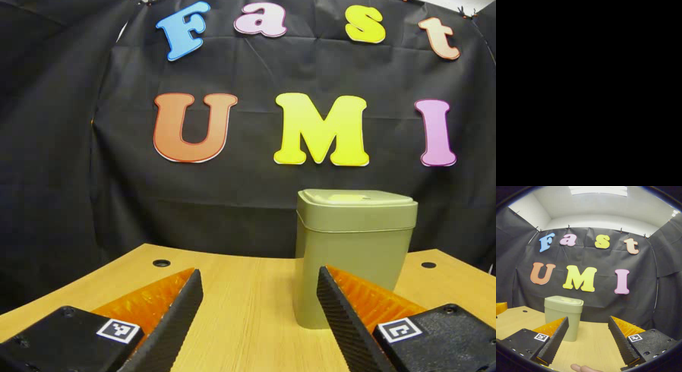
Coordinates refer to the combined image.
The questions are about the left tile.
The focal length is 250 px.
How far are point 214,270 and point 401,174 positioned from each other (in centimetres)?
73.7

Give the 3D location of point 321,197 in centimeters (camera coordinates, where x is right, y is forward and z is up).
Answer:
(11.3, 36.2, -2.1)

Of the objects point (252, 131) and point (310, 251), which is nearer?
point (310, 251)

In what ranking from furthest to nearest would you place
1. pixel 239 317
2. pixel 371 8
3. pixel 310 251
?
pixel 371 8 > pixel 239 317 > pixel 310 251

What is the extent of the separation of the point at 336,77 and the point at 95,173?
3.246 ft

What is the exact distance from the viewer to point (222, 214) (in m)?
0.81

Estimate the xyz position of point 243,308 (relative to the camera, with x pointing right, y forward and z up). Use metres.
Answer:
(-0.015, 0.438, -0.284)

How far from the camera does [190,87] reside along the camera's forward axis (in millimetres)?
801

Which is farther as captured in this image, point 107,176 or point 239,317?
point 107,176

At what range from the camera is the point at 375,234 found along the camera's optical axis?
31.2 centimetres

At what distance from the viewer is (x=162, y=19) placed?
0.77 metres

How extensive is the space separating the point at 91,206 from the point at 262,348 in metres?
0.80

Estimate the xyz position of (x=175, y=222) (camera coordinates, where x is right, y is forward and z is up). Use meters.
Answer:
(-0.254, 0.812, -0.147)

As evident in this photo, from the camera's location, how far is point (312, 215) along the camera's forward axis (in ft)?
1.10

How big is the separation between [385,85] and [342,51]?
231 mm

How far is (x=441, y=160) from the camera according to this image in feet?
2.27

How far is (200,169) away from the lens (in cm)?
80.1

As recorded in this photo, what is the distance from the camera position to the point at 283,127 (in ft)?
2.62

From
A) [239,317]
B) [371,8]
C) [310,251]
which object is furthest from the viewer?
[371,8]

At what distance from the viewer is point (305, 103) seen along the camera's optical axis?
79.4 cm

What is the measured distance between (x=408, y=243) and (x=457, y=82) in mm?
886
